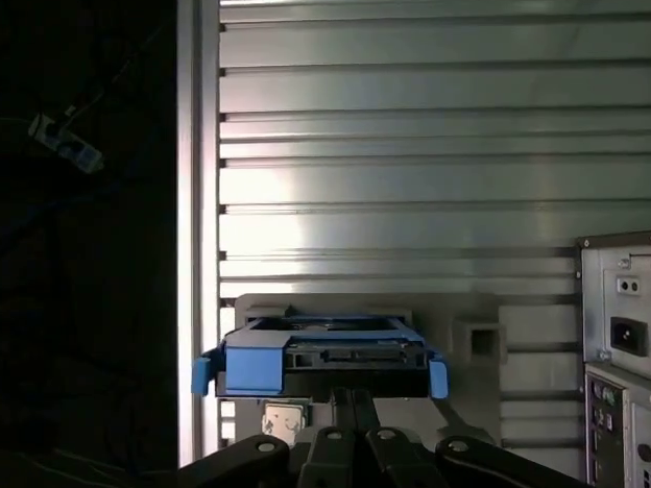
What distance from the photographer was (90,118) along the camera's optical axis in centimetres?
119.4

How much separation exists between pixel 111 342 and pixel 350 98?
1112mm

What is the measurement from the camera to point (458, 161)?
348 millimetres

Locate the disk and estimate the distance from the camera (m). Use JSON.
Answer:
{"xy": [322, 352], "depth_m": 0.193}

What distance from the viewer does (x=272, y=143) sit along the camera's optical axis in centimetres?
35.3

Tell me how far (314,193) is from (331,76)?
0.334 ft

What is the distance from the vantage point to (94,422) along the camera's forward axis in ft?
3.83

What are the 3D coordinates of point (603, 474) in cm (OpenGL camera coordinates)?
(20.9, -17.4, -30.4)

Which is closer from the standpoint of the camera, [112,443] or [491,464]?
[491,464]

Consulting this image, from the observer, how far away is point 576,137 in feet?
1.13

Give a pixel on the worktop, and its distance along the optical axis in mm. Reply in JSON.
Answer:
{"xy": [411, 149], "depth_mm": 349}

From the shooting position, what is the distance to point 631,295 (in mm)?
295

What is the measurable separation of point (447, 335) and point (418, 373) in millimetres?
157

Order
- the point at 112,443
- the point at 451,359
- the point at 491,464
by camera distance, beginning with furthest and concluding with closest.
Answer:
the point at 112,443, the point at 451,359, the point at 491,464

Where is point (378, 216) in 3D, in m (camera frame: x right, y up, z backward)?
(0.044, 0.023, -0.348)

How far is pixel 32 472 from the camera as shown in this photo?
3.828 ft

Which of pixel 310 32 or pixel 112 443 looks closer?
pixel 310 32

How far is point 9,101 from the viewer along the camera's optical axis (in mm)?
1197

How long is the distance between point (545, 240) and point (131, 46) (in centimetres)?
127.8
